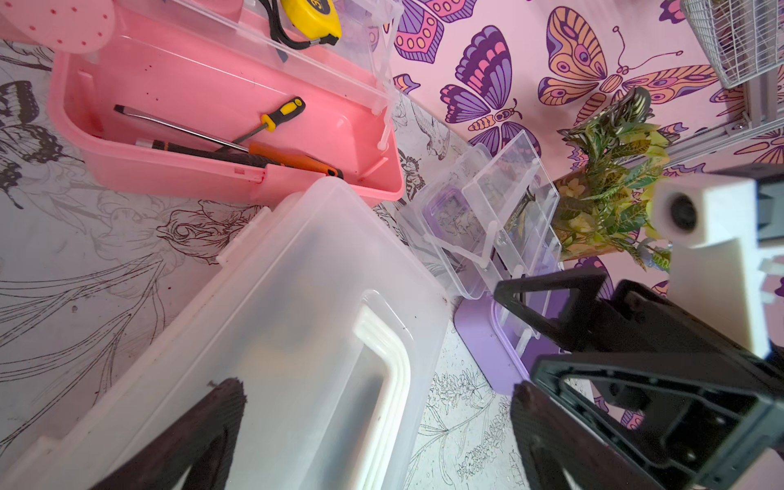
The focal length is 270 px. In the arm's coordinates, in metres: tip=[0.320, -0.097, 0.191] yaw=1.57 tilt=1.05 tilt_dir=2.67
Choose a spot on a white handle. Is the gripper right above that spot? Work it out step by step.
White handle: pixel (374, 332)
Where the gripper would land: (306, 387)
Error right in the picture ≈ 0.037 m
Error up in the picture ≈ 0.026 m
Picture right, in the arm's axes = (cos(yaw), sin(yaw)) = (cos(1.57), sin(1.57)) = (0.001, 1.000)
Picture up, in the arm's axes = (-sin(yaw), cos(yaw)) = (-1.000, 0.001)
Move = error right × picture right + error up × picture up = 0.037 × (0.001, 1.000) + 0.026 × (-1.000, 0.001) = (-0.026, 0.037) m
Target = tip + move = (0.320, -0.097) + (-0.026, 0.037) = (0.294, -0.060) m
Length of the move = √((-0.026)² + 0.037²) = 0.045 m
Lined up (within 0.02 m)? 0.045 ≥ 0.02, so no
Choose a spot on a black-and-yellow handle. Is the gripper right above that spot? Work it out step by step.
Black-and-yellow handle: pixel (292, 108)
Where the gripper would land: (306, 387)
Error right in the picture ≈ 0.000 m
Error up in the picture ≈ 0.269 m
Picture right, in the arm's axes = (cos(yaw), sin(yaw)) = (cos(1.57), sin(1.57)) = (0.001, 1.000)
Picture up, in the arm's axes = (-sin(yaw), cos(yaw)) = (-1.000, 0.001)
Move = error right × picture right + error up × picture up = 0.000 × (0.001, 1.000) + 0.269 × (-1.000, 0.001) = (-0.269, 0.000) m
Target = tip + move = (0.320, -0.097) + (-0.269, 0.000) = (0.051, -0.097) m
Length of the move = √((-0.269)² + 0.000²) = 0.269 m
Lined up (within 0.02 m)? 0.269 ≥ 0.02, so no
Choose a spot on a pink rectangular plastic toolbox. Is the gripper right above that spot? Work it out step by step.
Pink rectangular plastic toolbox: pixel (159, 70)
Where the gripper would land: (306, 387)
Error right in the picture ≈ -0.119 m
Error up in the picture ≈ 0.244 m
Picture right, in the arm's axes = (cos(yaw), sin(yaw)) = (cos(1.57), sin(1.57)) = (0.001, 1.000)
Picture up, in the arm's axes = (-sin(yaw), cos(yaw)) = (-1.000, 0.001)
Move = error right × picture right + error up × picture up = -0.119 × (0.001, 1.000) + 0.244 × (-1.000, 0.001) = (-0.244, -0.119) m
Target = tip + move = (0.320, -0.097) + (-0.244, -0.119) = (0.076, -0.216) m
Length of the move = √((-0.244)² + (-0.119)²) = 0.271 m
Lined up (within 0.02 m)? 0.271 ≥ 0.02, so no
